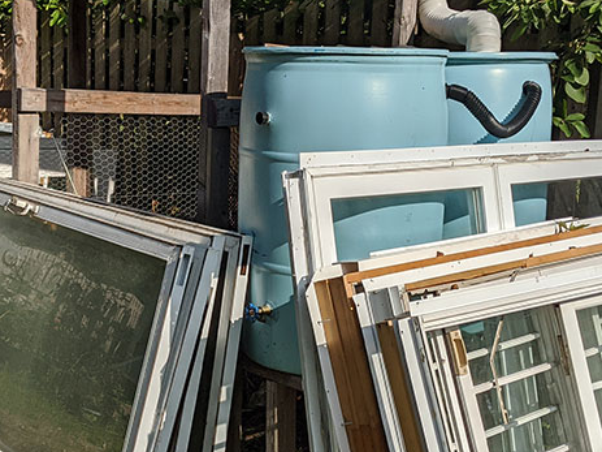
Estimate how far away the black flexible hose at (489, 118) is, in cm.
388.5
